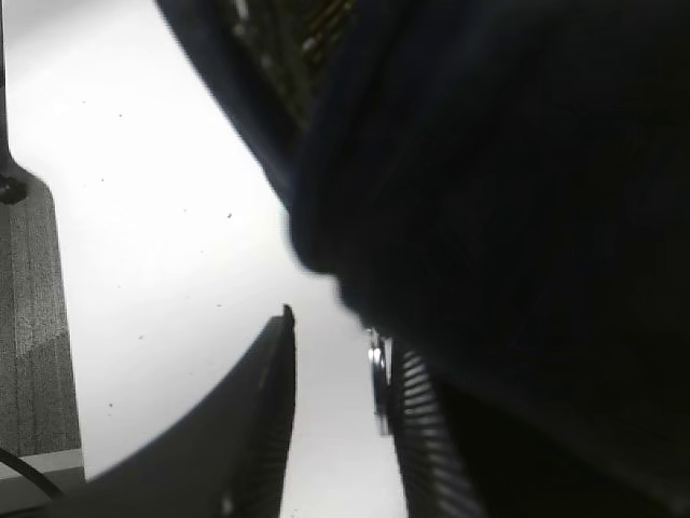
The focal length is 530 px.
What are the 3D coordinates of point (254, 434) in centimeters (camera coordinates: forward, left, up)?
(7.3, 1.3, -2.7)

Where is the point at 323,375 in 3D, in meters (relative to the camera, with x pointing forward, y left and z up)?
(0.201, 0.009, -0.052)

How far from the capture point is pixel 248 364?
93 millimetres

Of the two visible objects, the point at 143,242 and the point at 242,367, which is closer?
the point at 242,367

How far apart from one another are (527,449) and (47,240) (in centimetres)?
164.3

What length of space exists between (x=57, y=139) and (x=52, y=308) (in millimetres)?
1205

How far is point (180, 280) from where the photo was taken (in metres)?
0.242

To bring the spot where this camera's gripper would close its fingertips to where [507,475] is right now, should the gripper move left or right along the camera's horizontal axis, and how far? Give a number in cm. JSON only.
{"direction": "right", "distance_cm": 2.0}

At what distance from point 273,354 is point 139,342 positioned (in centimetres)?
15.9

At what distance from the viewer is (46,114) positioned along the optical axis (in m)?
0.331

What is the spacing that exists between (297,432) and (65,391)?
1.220 metres

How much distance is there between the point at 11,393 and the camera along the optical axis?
4.131 ft

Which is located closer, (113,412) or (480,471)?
(480,471)

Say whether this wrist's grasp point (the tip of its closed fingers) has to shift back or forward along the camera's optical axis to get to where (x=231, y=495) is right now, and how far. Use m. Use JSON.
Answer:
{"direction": "back", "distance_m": 0.062}

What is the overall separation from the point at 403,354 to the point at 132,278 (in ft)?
0.611

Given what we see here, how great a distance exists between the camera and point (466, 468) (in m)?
0.065

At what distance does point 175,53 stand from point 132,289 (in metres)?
0.157

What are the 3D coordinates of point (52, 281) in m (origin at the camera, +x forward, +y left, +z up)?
(1.394, 0.772, -0.110)

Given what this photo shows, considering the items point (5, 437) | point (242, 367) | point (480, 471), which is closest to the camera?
point (480, 471)

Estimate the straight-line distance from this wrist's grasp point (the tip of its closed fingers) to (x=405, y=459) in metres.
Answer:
0.028

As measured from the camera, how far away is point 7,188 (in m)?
1.607

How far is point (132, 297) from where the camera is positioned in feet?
0.805

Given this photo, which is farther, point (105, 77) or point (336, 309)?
point (105, 77)

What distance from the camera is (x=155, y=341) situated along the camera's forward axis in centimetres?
23.0

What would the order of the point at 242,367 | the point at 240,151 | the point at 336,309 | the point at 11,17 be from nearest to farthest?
the point at 242,367, the point at 336,309, the point at 240,151, the point at 11,17

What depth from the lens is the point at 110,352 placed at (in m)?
0.234

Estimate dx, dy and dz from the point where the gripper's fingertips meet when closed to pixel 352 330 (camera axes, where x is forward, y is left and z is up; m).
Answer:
(0.085, -0.003, -0.010)
